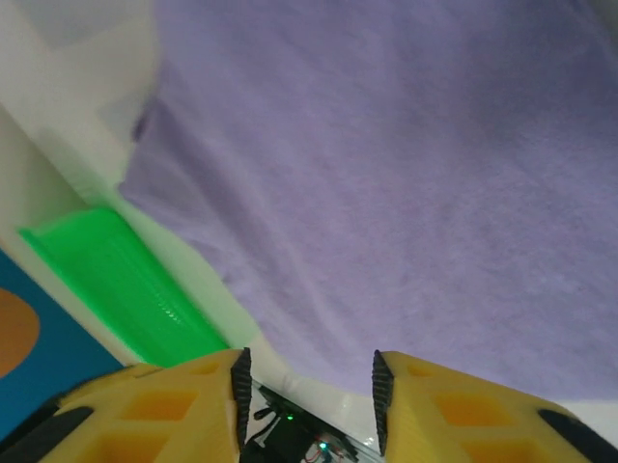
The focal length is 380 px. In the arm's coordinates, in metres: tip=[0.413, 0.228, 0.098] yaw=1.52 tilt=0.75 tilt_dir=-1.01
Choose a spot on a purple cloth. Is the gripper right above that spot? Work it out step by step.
Purple cloth: at (406, 174)
Where the gripper would land: (453, 185)
Offset right in the picture ≈ -0.018 m
Offset up in the picture ≈ -0.004 m
Picture right, in the arm's axes = (cos(yaw), sin(yaw)) = (cos(1.52), sin(1.52)) = (0.051, 0.999)
Picture up, in the arm's axes = (-sin(yaw), cos(yaw)) = (-0.999, 0.051)
Move = offset right × picture right + offset up × picture up = -0.018 × (0.051, 0.999) + (-0.004) × (-0.999, 0.051) = (0.003, -0.018) m
Goal = tip + move = (0.413, 0.228) + (0.003, -0.018) = (0.416, 0.210) m
Length of the move = √(0.003² + (-0.018)²) = 0.018 m
Lined up (within 0.02 m)? 0.018 < 0.02, so yes
